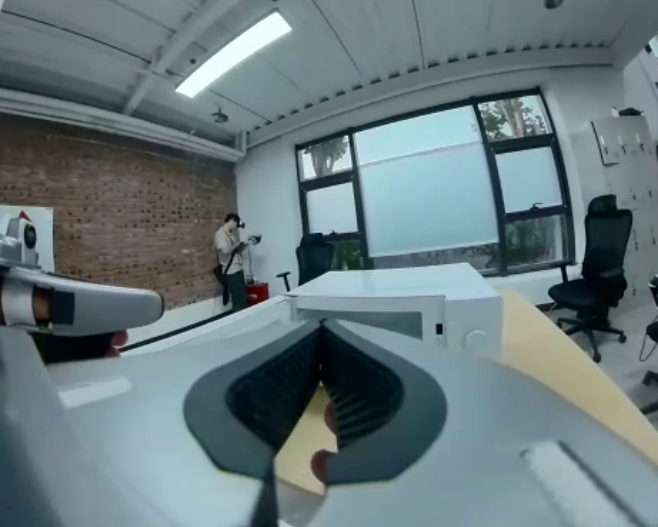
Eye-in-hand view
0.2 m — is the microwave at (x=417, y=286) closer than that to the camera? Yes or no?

No

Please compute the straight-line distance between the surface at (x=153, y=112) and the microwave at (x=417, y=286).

Around 3.28 m

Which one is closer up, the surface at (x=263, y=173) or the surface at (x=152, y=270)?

The surface at (x=152, y=270)

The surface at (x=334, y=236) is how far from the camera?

Around 2.97 m

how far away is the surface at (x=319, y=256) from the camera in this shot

Around 2.62 m

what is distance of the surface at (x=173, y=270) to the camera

Around 2.48 m

